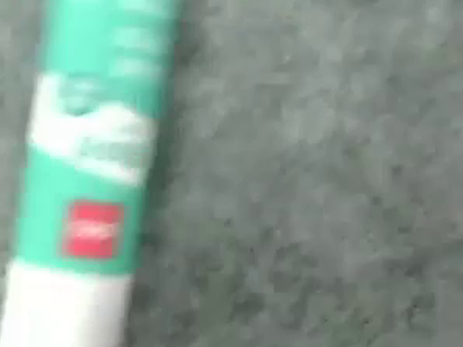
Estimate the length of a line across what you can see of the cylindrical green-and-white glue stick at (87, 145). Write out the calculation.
Physical size ≈ 2.2 cm
Edges: (27, 135), (154, 156)
Size in pixels = sqrt((154 - 27)^2 + (156 - 135)^2) = 129 px
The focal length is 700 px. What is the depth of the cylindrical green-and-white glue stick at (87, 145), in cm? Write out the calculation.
Depth = focal length * physical size / size in pixels = 700 * 2.2 / 129 = 11.9 cm
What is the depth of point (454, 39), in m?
0.130
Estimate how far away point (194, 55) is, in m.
0.127
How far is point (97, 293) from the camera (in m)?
0.123
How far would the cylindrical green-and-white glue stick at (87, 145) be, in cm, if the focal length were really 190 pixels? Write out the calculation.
Depth = focal length * physical size / size in pixels = 190 * 2.2 / 129 = 3.2 cm
